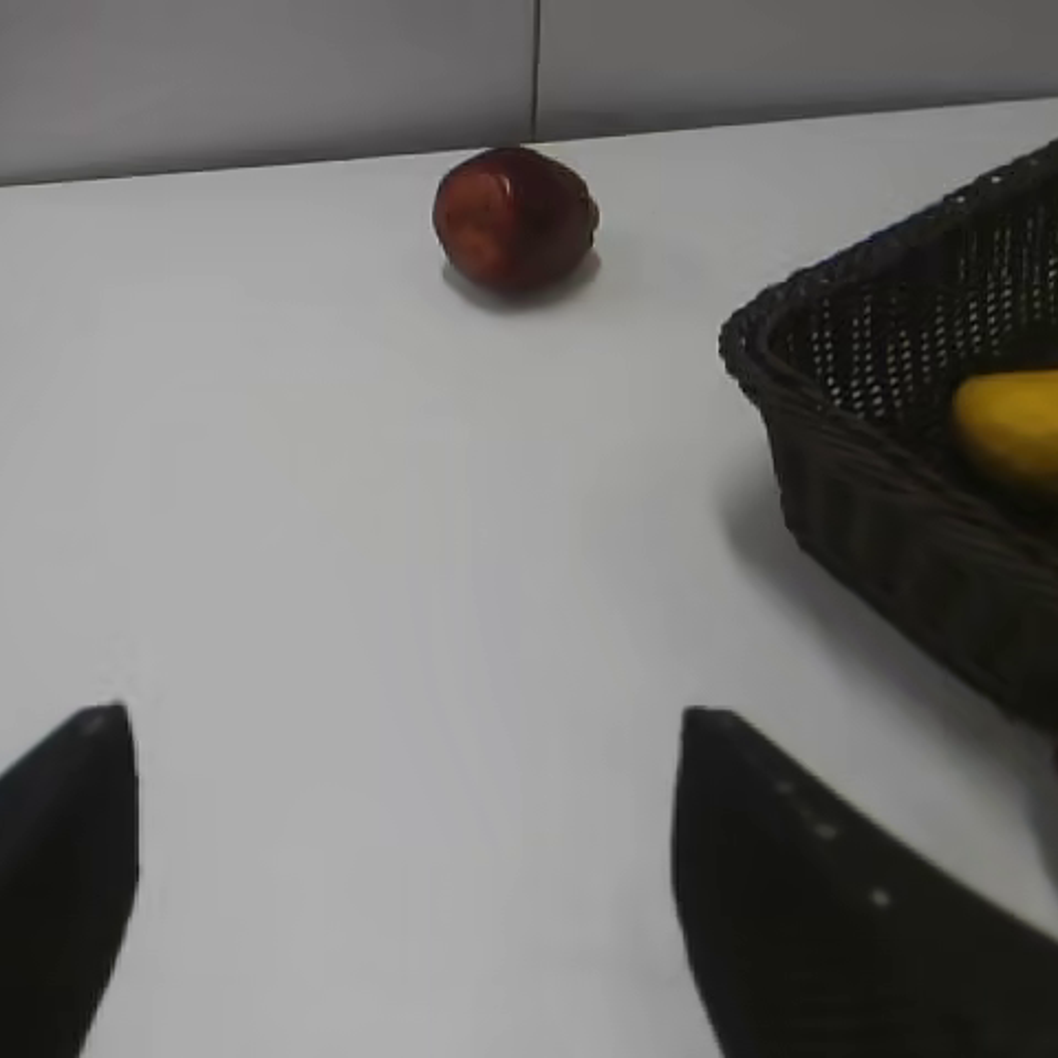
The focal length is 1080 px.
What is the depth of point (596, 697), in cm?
40.9
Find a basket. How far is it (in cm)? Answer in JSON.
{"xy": [876, 472], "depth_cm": 35.7}
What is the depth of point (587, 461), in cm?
49.0
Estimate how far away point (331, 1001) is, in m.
0.348
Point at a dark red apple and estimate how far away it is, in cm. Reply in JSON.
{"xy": [512, 217], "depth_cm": 54.4}
